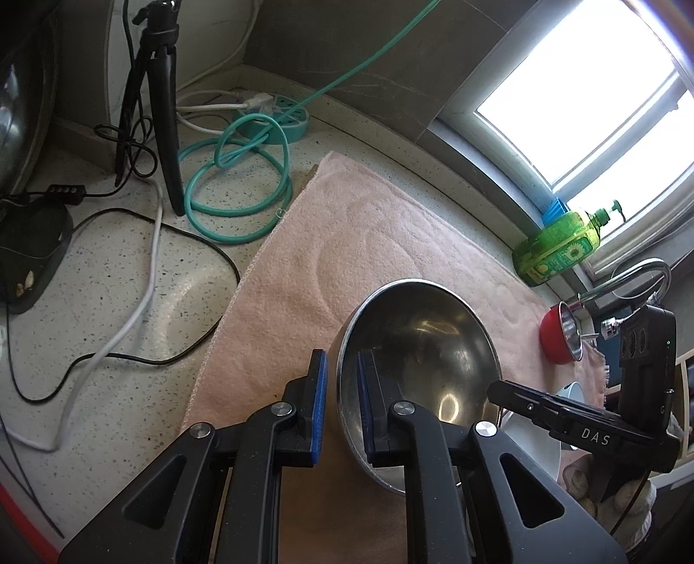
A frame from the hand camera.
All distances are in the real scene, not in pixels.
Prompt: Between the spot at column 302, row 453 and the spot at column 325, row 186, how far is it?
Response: Around 25.6 centimeters.

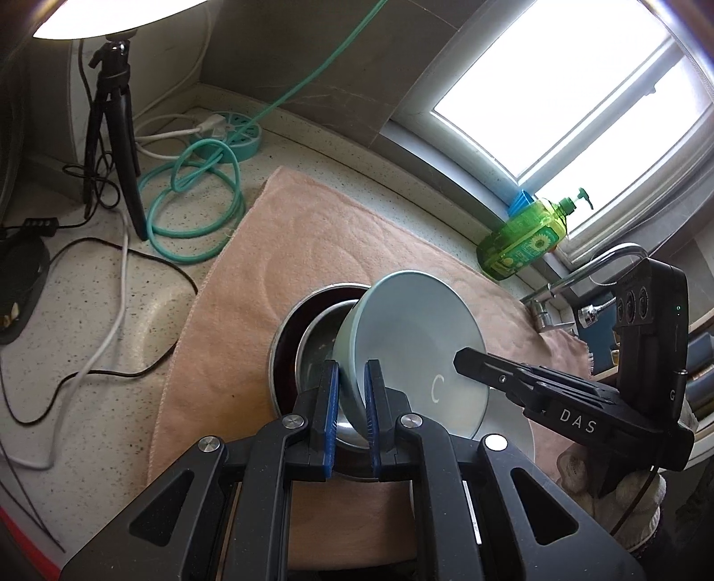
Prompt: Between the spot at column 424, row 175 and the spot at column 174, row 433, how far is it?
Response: Around 53.3 centimeters.

